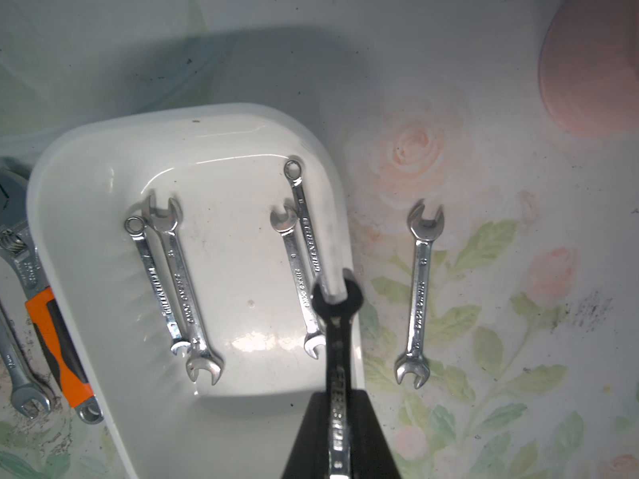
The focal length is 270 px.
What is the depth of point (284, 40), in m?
0.180
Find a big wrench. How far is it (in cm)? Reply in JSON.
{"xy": [135, 223], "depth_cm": 20.3}
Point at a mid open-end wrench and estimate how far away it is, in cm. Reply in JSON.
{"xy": [425, 228], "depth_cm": 20.7}
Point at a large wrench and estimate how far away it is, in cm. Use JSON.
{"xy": [284, 225], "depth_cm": 20.6}
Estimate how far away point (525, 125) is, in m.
0.195
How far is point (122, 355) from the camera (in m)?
0.183
